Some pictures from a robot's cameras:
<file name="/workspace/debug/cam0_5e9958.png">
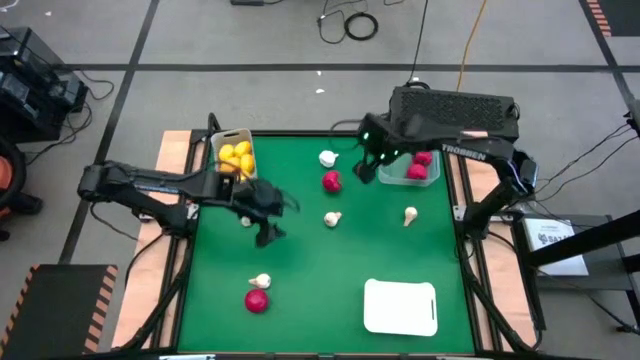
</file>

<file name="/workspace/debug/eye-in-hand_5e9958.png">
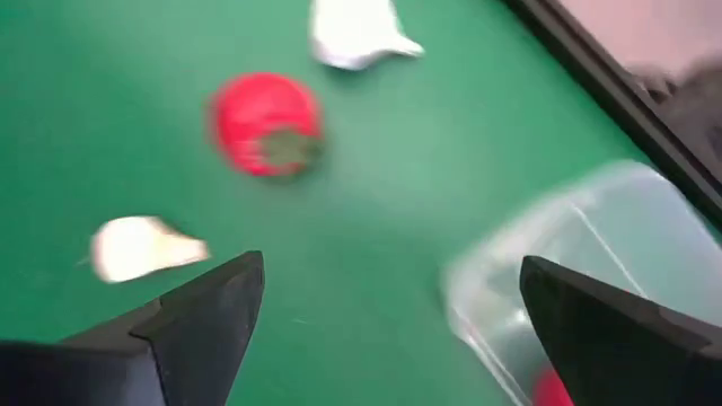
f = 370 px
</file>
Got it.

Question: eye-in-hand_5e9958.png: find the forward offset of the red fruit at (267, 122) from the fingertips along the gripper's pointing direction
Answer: 122 mm

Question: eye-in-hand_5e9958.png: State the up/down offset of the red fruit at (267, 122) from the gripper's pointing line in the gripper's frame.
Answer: 26 mm up

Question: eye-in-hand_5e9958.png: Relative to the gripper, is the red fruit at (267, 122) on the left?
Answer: Yes

